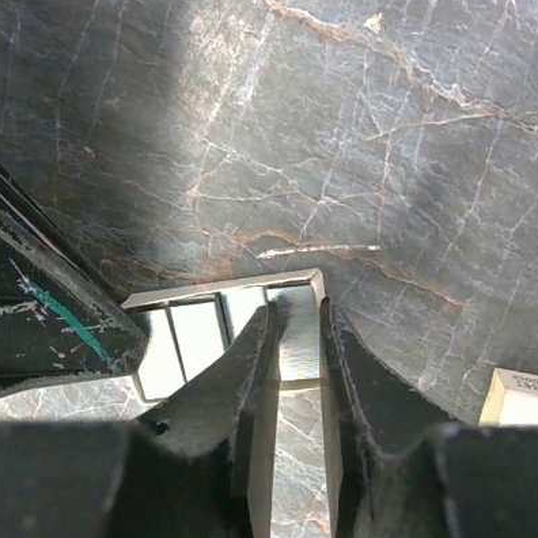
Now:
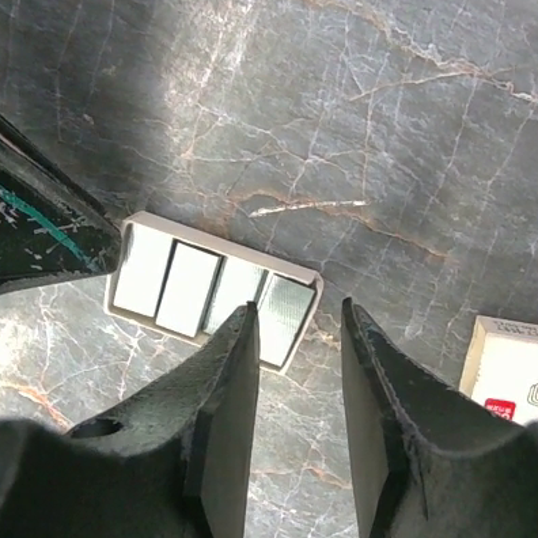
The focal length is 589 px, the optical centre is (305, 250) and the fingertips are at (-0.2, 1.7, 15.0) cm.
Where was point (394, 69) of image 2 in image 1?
[415, 109]
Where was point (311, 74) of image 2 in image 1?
[327, 111]
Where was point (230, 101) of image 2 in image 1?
[239, 137]
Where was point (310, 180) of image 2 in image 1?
[322, 222]
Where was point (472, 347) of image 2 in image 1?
[488, 400]
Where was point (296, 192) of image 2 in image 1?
[307, 234]
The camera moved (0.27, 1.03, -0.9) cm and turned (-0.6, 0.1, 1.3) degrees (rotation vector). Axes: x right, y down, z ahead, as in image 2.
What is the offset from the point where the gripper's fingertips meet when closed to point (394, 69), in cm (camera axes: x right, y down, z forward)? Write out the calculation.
Match in image 1: (415, 109)
Lens distortion: small
Without the rotation = (415, 109) rotated by (0.6, -0.1, -1.3) degrees = (411, 100)
Disparity in y = 100 - 69 = 31 px
Pixels from centre = 100 - 250 = -150 px
Depth = (focal length * move down - pixels from centre * move ahead) / disparity = (589 * 1.03 - (-150) * (-0.9)) / 31 = (606.67 - 135) / 31 = 471.67 / 31 = 15.2 cm
Right of the camera = (x - centre x) * depth / focal length = (394 - 305) * 15.2 / 589 = 2.3 cm
Down from the camera = (y - centre y) * depth / focal length = (69 - 250) * 15.2 / 589 = -4.7 cm
Offset = (right, down, depth) - fingertips = (2.3, -4.7, 15.2) - (-0.2, 1.7, 15.0) = (2.5, -6.4, 0.2) cm
Would closing now pinch that exact spot? no
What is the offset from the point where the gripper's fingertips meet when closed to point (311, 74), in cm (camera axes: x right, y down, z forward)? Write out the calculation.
Match in image 1: (327, 111)
Lens distortion: small
Without the rotation = (327, 111) rotated by (0.6, -0.1, -1.3) degrees = (323, 104)
Disparity in y = 104 - 74 = 30 px
Pixels from centre = 104 - 250 = -146 px
Depth = (focal length * move down - pixels from centre * move ahead) / disparity = (589 * 1.03 - (-146) * (-0.9)) / 30 = (606.67 - 131.4) / 30 = 475.27 / 30 = 15.8 cm
Right of the camera = (x - centre x) * depth / focal length = (311 - 305) * 15.8 / 589 = 0.2 cm
Down from the camera = (y - centre y) * depth / focal length = (74 - 250) * 15.8 / 589 = -4.7 cm
Offset = (right, down, depth) - fingertips = (0.2, -4.7, 15.8) - (-0.2, 1.7, 15.0) = (0.4, -6.4, 0.8) cm
Would closing now pinch that exact spot? no
